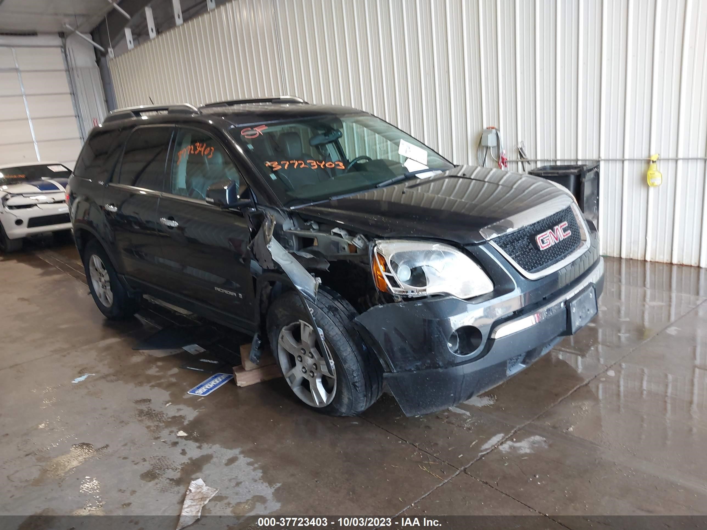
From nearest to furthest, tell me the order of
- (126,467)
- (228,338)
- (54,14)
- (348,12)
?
1. (126,467)
2. (228,338)
3. (348,12)
4. (54,14)

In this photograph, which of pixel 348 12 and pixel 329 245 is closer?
pixel 329 245

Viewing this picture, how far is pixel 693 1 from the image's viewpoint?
443 centimetres

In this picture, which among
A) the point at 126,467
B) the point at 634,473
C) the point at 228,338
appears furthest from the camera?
the point at 228,338

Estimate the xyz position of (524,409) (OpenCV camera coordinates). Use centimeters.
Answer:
(92, 78, 293)

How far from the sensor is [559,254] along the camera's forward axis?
108 inches

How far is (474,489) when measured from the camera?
237cm

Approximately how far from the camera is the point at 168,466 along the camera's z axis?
2.78 m

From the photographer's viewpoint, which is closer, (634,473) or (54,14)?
(634,473)

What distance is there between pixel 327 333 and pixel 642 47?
4.09m

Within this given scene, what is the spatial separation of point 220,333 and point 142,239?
1.03 m

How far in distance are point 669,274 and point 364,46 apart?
4628 mm

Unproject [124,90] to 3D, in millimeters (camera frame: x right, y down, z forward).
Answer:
(-5952, -4545, 14172)

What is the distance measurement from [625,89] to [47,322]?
588cm

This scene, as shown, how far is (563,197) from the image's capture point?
2979mm

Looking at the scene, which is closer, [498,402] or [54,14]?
[498,402]

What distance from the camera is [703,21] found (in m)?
4.44

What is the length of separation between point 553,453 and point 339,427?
1.09 metres

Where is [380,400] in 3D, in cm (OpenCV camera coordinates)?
(16, 79, 317)

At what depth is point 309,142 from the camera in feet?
11.3

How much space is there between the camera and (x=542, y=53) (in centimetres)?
543

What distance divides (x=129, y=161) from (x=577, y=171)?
3.88m

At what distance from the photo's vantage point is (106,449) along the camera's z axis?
300 centimetres
